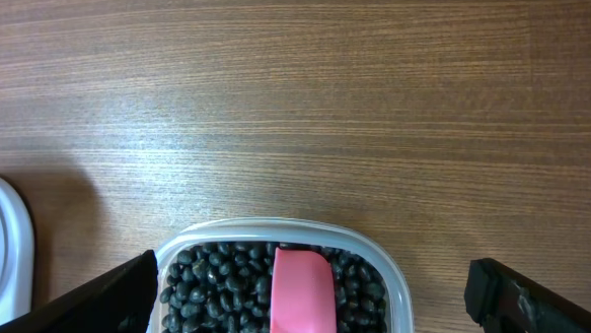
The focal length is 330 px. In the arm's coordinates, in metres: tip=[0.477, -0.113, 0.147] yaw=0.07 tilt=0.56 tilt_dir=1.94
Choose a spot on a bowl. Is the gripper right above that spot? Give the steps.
Bowl: pixel (281, 229)
Spot straight below the gripper: (345, 232)
Error right in the picture ~ -0.037 m
Error up in the picture ~ 0.000 m
Picture right, in the arm's axes = (cos(yaw), sin(yaw)) = (cos(0.07), sin(0.07)) = (0.998, 0.070)
Picture up, in the arm's axes = (-sin(yaw), cos(yaw)) = (-0.070, 0.998)
Move = error right * picture right + error up * picture up = -0.037 * (0.998, 0.070) + 0.000 * (-0.070, 0.998) = (-0.037, -0.003) m
Goal = tip + move = (0.477, -0.113) + (-0.037, -0.003) = (0.440, -0.116) m
Length of the move = sqrt((-0.037)**2 + (-0.003)**2) = 0.037 m
Lined up (within 0.02 m)? 0.037 >= 0.02, so no
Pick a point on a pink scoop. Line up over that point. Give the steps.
Pink scoop: pixel (303, 311)
Spot straight below the gripper: (345, 232)
Error right in the picture ~ -0.022 m
Error up in the picture ~ -0.042 m
Picture right, in the arm's axes = (cos(yaw), sin(yaw)) = (cos(0.07), sin(0.07)) = (0.998, 0.070)
Picture up, in the arm's axes = (-sin(yaw), cos(yaw)) = (-0.070, 0.998)
Move = error right * picture right + error up * picture up = -0.022 * (0.998, 0.070) + (-0.042) * (-0.070, 0.998) = (-0.019, -0.043) m
Goal = tip + move = (0.477, -0.113) + (-0.019, -0.043) = (0.458, -0.156) m
Length of the move = sqrt((-0.019)**2 + (-0.043)**2) = 0.047 m
Lined up already (within 0.02 m)? 0.047 >= 0.02, so no
